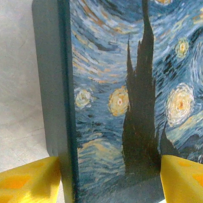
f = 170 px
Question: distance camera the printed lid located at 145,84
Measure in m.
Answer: About 0.074 m

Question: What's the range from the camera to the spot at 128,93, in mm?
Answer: About 71 mm

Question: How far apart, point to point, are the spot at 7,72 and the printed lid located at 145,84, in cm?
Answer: About 8.9 cm

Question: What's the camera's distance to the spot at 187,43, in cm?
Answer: About 7.9 cm

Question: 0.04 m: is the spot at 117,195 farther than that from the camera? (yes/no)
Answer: Yes

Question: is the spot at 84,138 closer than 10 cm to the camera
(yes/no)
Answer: Yes

